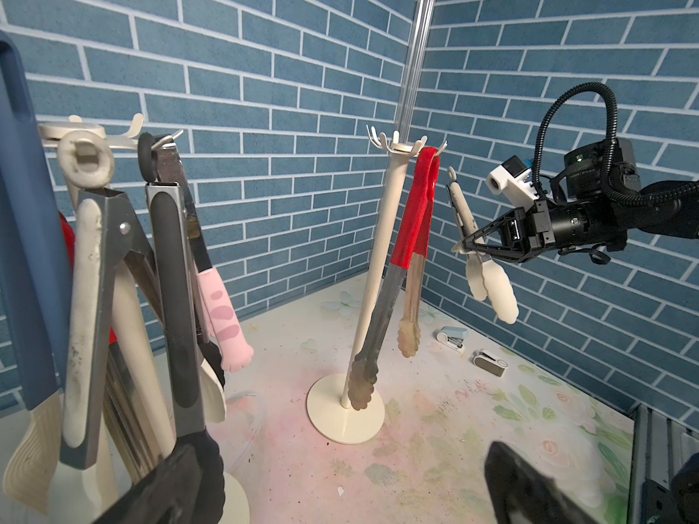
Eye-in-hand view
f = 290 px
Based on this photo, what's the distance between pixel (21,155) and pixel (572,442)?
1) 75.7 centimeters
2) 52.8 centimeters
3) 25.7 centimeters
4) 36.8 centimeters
1
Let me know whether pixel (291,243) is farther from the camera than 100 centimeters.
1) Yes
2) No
2
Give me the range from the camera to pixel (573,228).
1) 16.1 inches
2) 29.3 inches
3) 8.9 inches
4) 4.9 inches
1
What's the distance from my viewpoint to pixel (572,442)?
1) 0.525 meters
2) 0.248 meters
1
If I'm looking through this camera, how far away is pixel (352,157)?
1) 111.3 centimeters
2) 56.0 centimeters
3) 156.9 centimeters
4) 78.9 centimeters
4
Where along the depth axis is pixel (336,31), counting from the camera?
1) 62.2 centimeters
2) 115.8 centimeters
1
